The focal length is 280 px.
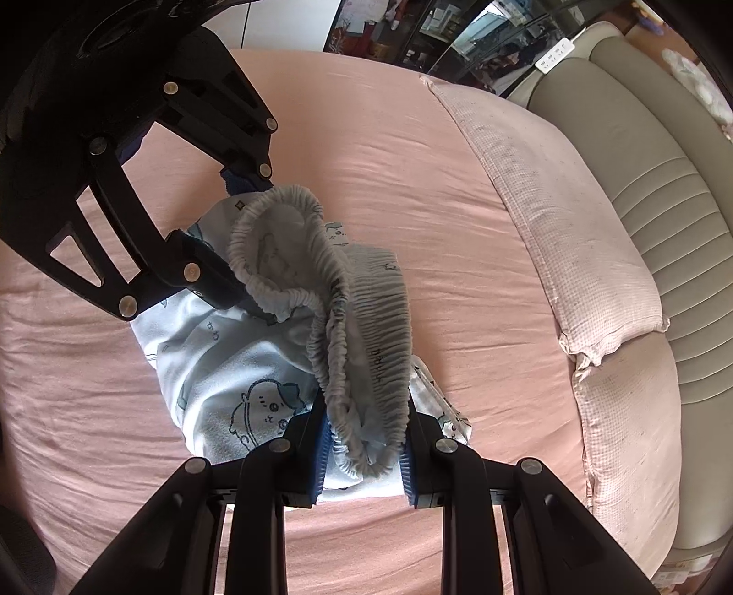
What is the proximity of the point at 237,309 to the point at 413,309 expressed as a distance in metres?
0.154

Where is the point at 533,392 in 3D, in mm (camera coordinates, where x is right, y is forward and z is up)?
(181, 263, -79)

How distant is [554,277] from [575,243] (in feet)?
0.239

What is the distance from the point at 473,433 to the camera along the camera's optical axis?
22.3cm

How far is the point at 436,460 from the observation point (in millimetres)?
74

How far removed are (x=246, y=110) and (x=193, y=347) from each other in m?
0.129

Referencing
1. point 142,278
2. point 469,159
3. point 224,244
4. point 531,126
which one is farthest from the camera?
point 531,126

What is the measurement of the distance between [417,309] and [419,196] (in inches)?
5.93

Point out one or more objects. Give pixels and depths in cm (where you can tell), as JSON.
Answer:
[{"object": "waistband", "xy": [366, 320]}, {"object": "shorts", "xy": [220, 366], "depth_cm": 13.4}]

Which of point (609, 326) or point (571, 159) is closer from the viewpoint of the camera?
point (609, 326)

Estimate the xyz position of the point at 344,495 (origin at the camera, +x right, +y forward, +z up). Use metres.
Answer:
(-0.014, 0.150, -0.108)

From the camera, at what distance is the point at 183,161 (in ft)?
0.729

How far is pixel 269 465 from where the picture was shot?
0.066 metres

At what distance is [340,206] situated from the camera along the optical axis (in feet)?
0.862

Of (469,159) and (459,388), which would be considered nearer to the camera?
(459,388)

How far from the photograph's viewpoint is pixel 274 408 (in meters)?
0.135

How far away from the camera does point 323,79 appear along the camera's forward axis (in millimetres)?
358

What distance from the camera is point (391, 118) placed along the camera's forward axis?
36.3 cm
